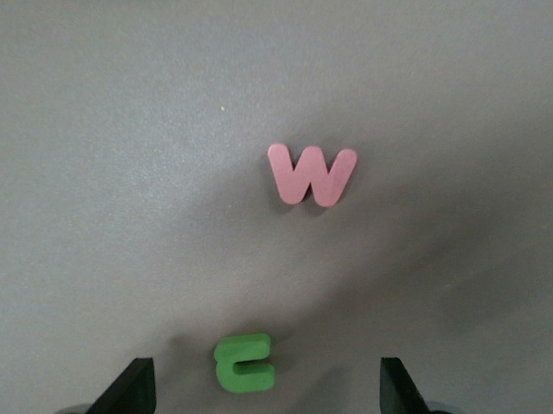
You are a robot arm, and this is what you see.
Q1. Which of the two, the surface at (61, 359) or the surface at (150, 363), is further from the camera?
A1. the surface at (61, 359)

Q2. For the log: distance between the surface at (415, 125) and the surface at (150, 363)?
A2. 142 mm

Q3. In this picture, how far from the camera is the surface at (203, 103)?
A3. 159 mm

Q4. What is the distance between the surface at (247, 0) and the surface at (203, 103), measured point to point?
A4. 44 mm

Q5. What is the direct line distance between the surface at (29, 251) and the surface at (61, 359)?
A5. 50 mm

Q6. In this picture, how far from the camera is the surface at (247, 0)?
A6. 154 mm

